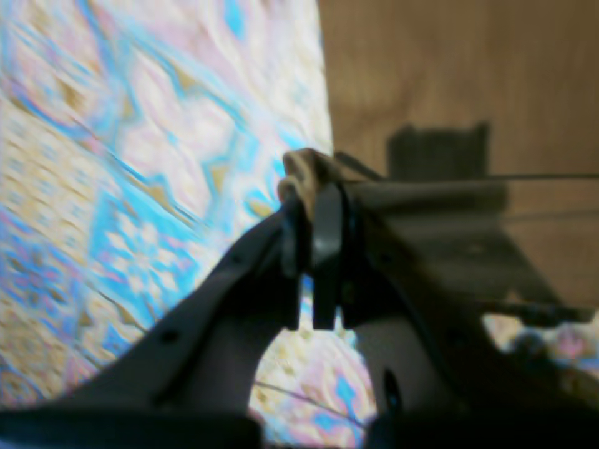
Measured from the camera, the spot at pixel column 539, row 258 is 0.13 m away.
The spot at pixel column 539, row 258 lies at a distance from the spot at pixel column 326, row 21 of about 0.14 m.
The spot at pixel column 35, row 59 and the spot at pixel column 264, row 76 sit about 0.16 m from each other.
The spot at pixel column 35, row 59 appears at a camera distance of 0.22 m.
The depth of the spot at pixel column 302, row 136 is 0.17 m.
